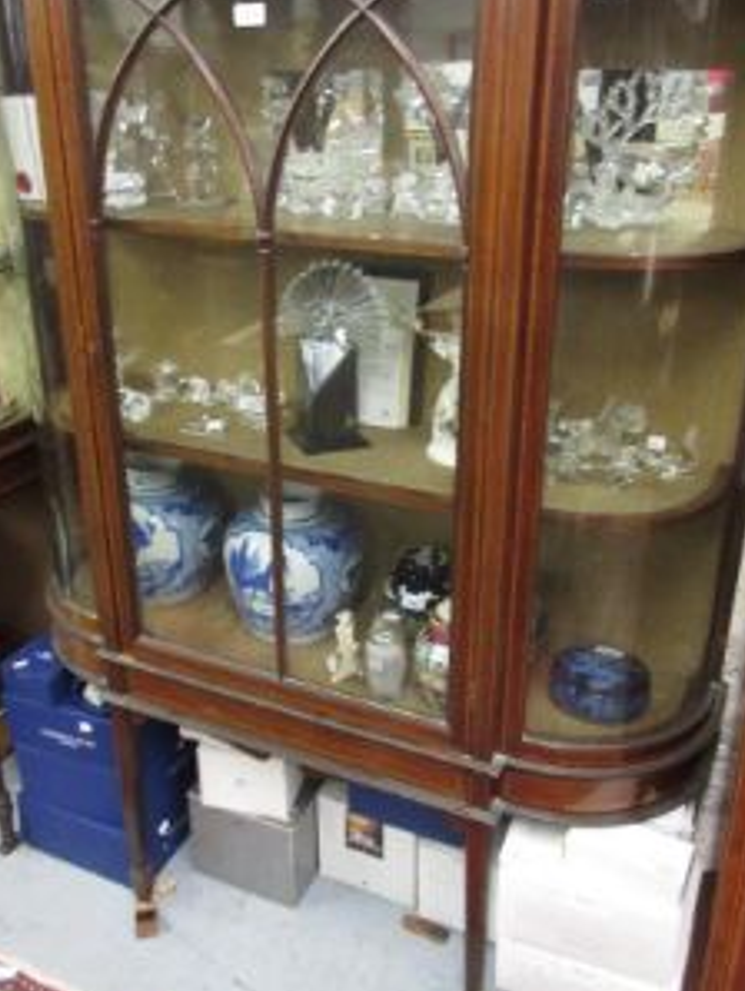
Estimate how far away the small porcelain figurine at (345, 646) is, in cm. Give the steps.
Edges: (343, 609), (343, 684)
Actual size ≈ 10.5 cm
Size in pixels = 684 − 609 = 75 px
Focal length ≈ 910 px
Depth = focal length × actual size ÷ size in pixels = 910 × 10.5 ÷ 75 = 127.4 cm
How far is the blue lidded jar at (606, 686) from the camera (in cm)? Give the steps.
Edges: (547, 686), (652, 686)
Actual size ≈ 13.4 cm
Size in pixels = 652 − 547 = 105 px
Depth = focal length × actual size ÷ size in pixels = 910 × 13.4 ÷ 105 = 116.1 cm
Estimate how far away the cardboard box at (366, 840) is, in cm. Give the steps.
Edges: (323, 784), (414, 909)
Actual size ≈ 26.8 cm
Size in pixels = √((414 − 323)² + (909 − 784)²) = 155 px
Depth = focal length × actual size ÷ size in pixels = 910 × 26.8 ÷ 155 = 157.3 cm
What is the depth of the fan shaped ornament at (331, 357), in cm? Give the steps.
Edges: (326, 258), (346, 450)
Actual size ≈ 25.2 cm
Size in pixels = √((346 − 326)² + (450 − 258)²) = 193 px
Depth = focal length × actual size ÷ size in pixels = 910 × 25.2 ÷ 193 = 118.8 cm
